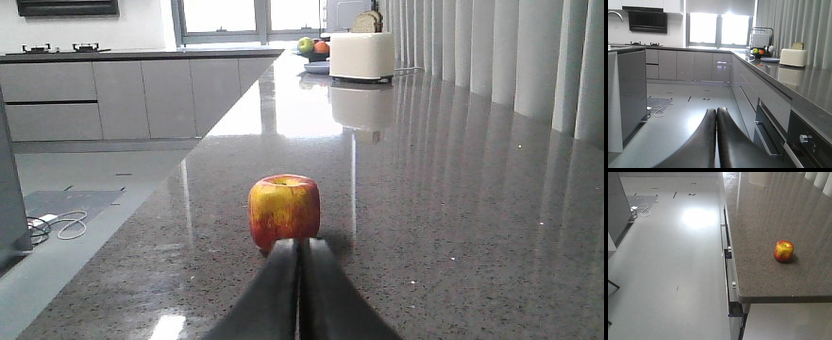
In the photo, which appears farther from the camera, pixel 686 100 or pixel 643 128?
pixel 686 100

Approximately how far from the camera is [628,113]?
5.541 ft

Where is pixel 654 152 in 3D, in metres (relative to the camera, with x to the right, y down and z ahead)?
(-0.554, 0.692, 1.574)

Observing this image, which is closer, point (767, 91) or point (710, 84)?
point (767, 91)

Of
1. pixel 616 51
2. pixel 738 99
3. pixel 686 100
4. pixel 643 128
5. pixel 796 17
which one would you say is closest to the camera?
pixel 616 51

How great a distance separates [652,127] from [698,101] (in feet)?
3.480

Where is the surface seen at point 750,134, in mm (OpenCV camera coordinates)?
(350, 596, 1783)

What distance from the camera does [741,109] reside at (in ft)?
7.739

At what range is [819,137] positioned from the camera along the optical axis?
20.80 inches

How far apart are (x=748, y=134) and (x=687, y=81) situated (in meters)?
2.455

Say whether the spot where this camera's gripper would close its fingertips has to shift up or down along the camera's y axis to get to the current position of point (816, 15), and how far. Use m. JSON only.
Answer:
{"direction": "up", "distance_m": 0.638}

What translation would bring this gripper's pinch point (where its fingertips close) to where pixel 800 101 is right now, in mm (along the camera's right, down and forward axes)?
(313, 66, 529)

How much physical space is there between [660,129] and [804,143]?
1.728 metres

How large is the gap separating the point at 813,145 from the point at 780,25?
100.35 inches

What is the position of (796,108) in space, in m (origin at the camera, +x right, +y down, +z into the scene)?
(0.318, 0.129, 0.692)

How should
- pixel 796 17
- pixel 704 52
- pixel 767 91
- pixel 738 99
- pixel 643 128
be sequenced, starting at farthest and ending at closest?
pixel 704 52
pixel 738 99
pixel 796 17
pixel 643 128
pixel 767 91

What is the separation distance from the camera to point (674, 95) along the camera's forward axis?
325.9 cm

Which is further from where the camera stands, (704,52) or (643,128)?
(704,52)

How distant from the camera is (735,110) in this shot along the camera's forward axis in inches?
103.29

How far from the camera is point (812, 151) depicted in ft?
1.803

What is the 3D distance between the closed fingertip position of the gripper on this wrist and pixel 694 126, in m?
2.085

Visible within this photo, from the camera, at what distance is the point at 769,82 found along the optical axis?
95.1 centimetres

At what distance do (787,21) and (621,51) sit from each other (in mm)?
2129

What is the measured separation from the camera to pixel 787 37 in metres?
2.470

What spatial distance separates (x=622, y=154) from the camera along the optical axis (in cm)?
153.1

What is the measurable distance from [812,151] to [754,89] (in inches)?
41.15

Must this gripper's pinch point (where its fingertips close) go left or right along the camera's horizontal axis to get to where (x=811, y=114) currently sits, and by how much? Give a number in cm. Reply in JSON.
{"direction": "right", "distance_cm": 31.8}
